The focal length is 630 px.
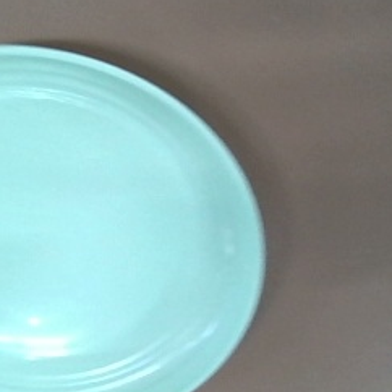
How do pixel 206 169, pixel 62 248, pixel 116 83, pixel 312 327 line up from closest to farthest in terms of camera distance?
pixel 116 83 → pixel 206 169 → pixel 62 248 → pixel 312 327

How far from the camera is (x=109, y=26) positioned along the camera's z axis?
0.801 feet

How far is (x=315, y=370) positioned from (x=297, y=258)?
77 mm

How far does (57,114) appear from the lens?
0.838ft

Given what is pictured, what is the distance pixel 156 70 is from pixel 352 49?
0.257 feet

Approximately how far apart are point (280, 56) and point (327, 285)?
0.119 metres

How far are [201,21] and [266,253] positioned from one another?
0.112 m

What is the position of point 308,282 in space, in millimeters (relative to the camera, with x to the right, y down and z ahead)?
(56, 43, 310)

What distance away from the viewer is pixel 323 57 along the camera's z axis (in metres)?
0.257

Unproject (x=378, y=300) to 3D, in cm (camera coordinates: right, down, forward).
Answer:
(9.3, 5.4, 31.9)

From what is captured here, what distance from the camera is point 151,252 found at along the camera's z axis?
11.45 inches

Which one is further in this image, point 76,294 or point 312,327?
point 312,327

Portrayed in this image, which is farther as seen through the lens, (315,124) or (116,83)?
(315,124)

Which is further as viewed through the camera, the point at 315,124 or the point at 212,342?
the point at 212,342

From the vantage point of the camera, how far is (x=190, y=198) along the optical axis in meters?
0.278

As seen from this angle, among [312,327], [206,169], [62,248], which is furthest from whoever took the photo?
[312,327]

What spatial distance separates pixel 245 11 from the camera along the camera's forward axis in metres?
0.246

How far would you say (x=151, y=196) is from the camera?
0.909 ft

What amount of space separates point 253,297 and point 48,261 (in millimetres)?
96

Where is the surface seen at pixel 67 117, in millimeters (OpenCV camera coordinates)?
(-52, -31, 257)

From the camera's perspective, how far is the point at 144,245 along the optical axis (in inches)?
11.36

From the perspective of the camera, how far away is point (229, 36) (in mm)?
250

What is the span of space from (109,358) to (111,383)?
0.013 meters
